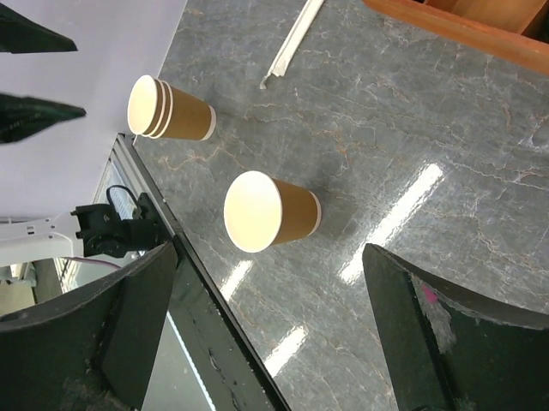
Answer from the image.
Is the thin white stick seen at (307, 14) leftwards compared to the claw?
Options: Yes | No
No
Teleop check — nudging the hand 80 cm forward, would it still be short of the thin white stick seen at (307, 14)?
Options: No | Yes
No
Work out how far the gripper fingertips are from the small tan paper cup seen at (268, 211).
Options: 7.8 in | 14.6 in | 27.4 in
7.8 in
